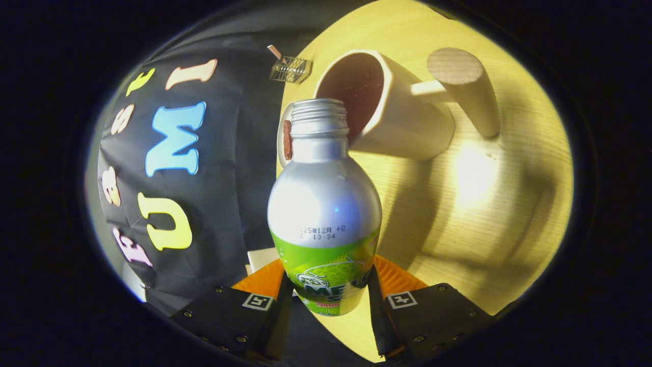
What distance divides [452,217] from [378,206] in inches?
4.66

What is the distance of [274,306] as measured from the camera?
65 mm

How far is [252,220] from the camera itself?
0.636m

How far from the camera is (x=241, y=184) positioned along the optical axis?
0.590 metres

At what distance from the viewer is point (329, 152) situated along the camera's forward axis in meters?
0.078

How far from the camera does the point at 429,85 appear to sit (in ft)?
0.225

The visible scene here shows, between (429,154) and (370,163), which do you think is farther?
(370,163)

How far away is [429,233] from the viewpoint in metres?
0.165

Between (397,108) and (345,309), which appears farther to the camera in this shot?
(345,309)

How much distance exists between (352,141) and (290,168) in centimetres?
4.8

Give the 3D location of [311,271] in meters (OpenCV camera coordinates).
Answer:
(-0.011, 0.052, 0.083)

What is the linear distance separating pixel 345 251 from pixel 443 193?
13.5 cm

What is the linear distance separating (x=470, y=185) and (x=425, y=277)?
148 millimetres

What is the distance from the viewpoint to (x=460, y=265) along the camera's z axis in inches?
5.04

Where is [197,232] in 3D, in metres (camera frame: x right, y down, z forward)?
(-0.566, 0.206, 0.514)

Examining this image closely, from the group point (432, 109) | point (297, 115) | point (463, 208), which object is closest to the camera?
point (297, 115)

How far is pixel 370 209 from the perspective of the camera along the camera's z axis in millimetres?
80

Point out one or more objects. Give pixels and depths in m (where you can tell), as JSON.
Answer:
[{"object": "cup", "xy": [387, 109], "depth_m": 0.085}, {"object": "desk", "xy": [483, 214]}, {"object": "uncapped juice bottle", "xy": [324, 204], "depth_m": 0.072}]
